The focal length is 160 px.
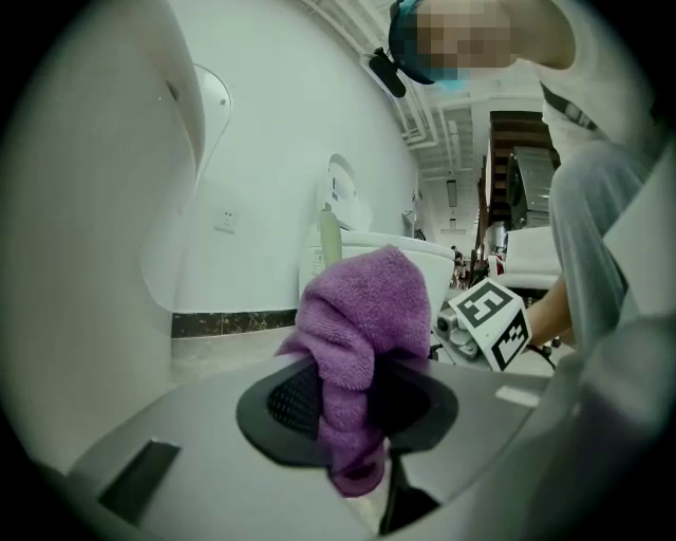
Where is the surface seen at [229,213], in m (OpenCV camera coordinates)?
(-0.413, -0.213, 0.525)

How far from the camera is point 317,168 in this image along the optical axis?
2.717 ft

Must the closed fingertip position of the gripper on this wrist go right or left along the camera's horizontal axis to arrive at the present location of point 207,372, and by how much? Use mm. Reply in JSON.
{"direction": "left", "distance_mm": 355}

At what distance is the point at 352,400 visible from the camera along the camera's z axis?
0.269 feet

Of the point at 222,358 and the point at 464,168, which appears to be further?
the point at 464,168

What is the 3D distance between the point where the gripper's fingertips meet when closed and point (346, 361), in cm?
2.8

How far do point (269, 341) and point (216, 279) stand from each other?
0.32 meters

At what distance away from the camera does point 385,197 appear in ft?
4.95

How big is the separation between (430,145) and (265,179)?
2674 mm

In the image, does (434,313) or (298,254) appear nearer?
(434,313)

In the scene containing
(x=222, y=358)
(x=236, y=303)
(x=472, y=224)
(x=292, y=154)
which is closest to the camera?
(x=222, y=358)

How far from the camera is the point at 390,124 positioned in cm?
158.7

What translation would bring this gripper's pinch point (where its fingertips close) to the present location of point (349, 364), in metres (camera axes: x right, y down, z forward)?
(-0.002, -0.001, -0.028)

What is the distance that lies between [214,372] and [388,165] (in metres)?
2.09

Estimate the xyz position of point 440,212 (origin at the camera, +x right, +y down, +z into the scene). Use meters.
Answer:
(3.017, -1.663, 4.056)

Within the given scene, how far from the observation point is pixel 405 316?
0.08 m

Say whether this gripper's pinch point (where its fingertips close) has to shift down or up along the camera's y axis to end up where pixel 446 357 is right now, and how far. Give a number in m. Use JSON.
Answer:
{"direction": "down", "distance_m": 0.050}

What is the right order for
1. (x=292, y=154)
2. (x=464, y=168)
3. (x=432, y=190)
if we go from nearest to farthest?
(x=292, y=154), (x=464, y=168), (x=432, y=190)

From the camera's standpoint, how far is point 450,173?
251.8 centimetres

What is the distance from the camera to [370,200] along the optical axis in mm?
1294

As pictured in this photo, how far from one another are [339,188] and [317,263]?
52.1cm

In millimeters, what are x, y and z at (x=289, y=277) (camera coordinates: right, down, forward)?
(-236, 38, 767)

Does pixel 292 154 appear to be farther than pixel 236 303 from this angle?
Yes

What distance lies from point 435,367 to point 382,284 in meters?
0.05

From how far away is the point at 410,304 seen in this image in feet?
0.28

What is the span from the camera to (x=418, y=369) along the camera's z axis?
6.7 cm

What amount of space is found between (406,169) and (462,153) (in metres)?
1.23
